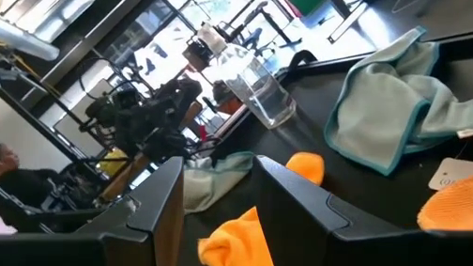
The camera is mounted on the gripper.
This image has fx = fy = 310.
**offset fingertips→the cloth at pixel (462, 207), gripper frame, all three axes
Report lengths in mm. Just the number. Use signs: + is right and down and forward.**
(+190, +85, +96)

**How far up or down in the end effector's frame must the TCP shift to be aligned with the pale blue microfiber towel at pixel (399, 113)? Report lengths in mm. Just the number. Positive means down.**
+56

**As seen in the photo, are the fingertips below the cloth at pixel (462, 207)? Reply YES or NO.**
NO

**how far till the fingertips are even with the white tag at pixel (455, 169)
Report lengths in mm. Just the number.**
145

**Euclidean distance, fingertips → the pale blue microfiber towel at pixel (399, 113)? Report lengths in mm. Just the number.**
320

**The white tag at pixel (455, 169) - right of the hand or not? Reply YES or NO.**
YES

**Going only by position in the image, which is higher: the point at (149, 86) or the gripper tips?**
the point at (149, 86)

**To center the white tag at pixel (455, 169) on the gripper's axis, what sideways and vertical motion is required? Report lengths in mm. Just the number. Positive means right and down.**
(+223, +81)

